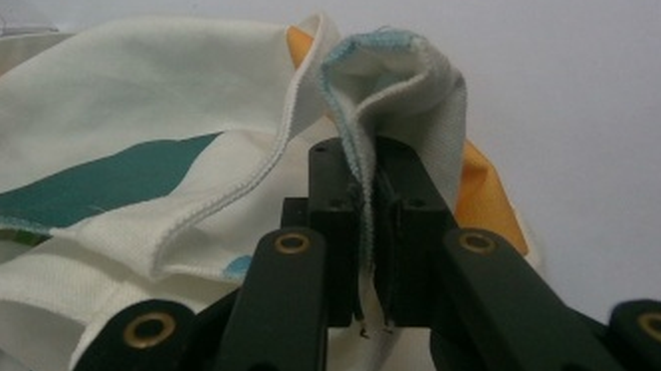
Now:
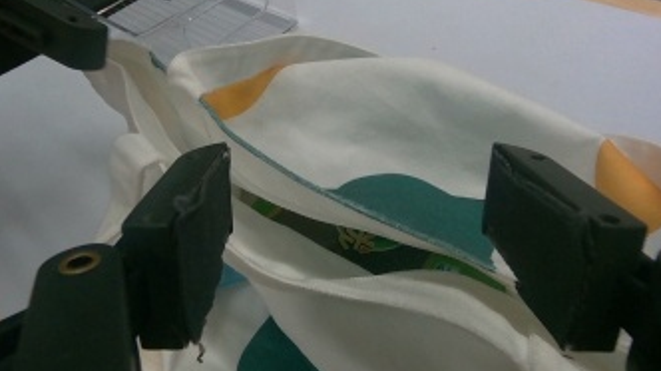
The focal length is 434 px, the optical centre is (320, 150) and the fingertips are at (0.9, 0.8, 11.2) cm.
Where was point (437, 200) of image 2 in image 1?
[164, 153]
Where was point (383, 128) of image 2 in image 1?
[114, 102]
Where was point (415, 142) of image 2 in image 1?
[150, 104]
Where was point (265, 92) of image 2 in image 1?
out of view
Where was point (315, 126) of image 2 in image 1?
[48, 126]
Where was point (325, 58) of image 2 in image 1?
[36, 54]
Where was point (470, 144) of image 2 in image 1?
[198, 85]
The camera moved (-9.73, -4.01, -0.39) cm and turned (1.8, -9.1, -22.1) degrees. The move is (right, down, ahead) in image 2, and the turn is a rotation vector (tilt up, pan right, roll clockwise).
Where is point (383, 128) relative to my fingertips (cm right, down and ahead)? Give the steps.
Same point in image 1: (114, 102)
Lens distortion: small
Corrected for the turn = (114, 102) rotated by (-1.8, 9.1, 22.1) degrees = (220, 61)
Parallax in x = 220 − 383 = -163 px
Pixels from centre = 220 − 320 = -100 px
Depth = (focal length × move right − pixels from centre × move ahead) ÷ parallax = (434 × (-9.73) − (-100) × (-0.39)) ÷ (-163) = (-4222.82 − 39) ÷ (-163) = -4261.82 ÷ (-163) = 26.1 cm
Right of the camera = (x − centre x) × depth ÷ focal length = (383 − 320) × 26.1 ÷ 434 = 3.8 cm
Down from the camera = (y − centre y) × depth ÷ focal length = (128 − 150) × 26.1 ÷ 434 = -1.3 cm
Offset = (right, down, depth) − fingertips = (3.8, -1.3, 26.1) − (0.9, 0.8, 11.2) = (2.9, -2.1, 14.9) cm
Between the fingers? no
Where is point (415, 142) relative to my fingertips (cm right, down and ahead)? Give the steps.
Same point in image 1: (150, 104)
Lens distortion: small
Corrected for the turn = (150, 104) rotated by (-1.8, 9.1, 22.1) degrees = (250, 74)
Parallax in x = 250 − 415 = -165 px
Pixels from centre = 250 − 320 = -70 px
Depth = (focal length × move right − pixels from centre × move ahead) ÷ parallax = (434 × (-9.73) − (-70) × (-0.39)) ÷ (-165) = (-4222.82 − 27.3) ÷ (-165) = -4250.12 ÷ (-165) = 25.8 cm
Right of the camera = (x − centre x) × depth ÷ focal length = (415 − 320) × 25.8 ÷ 434 = 5.6 cm
Down from the camera = (y − centre y) × depth ÷ focal length = (142 − 150) × 25.8 ÷ 434 = -0.5 cm
Offset = (right, down, depth) − fingertips = (5.6, -0.5, 25.8) − (0.9, 0.8, 11.2) = (4.7, -1.3, 14.6) cm
Between the fingers? no
